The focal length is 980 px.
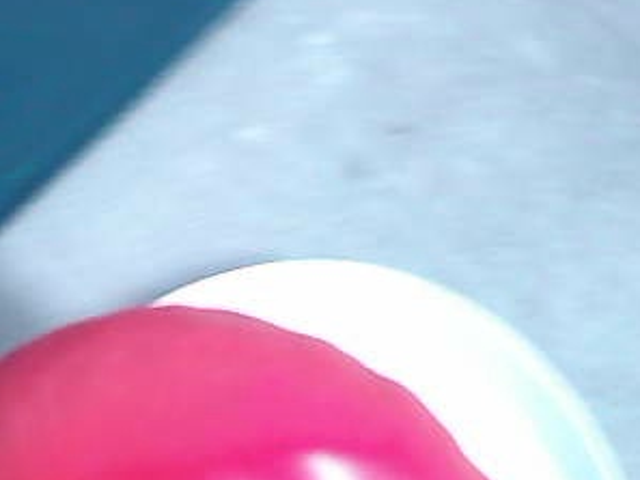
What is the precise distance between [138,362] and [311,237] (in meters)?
0.257

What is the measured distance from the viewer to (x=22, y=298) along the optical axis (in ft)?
1.010

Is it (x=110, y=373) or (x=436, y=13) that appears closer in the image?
(x=110, y=373)

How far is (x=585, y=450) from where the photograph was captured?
0.312 m

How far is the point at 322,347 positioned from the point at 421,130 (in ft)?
0.939

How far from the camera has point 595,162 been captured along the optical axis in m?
0.385

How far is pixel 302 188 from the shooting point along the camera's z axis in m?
0.350

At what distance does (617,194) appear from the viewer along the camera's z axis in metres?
0.380

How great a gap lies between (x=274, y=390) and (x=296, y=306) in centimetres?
23.3

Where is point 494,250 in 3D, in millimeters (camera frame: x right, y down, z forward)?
(61, 4, 357)

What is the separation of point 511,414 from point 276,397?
248 millimetres

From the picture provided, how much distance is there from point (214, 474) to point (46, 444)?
0.015 m

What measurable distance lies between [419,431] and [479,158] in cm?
29.4

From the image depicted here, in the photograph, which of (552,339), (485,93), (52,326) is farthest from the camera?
(485,93)

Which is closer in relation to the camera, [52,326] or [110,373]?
[110,373]

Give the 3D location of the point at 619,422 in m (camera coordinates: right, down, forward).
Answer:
(0.100, 0.062, 0.338)

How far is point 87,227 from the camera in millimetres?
324

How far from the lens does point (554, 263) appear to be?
0.360m

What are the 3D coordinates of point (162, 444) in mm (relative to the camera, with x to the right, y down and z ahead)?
(-13, 16, 76)

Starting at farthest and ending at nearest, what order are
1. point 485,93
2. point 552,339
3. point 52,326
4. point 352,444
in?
point 485,93 → point 552,339 → point 52,326 → point 352,444

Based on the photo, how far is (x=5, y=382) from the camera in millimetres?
87

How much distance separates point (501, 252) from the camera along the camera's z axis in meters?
0.357

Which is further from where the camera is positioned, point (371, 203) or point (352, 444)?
point (371, 203)
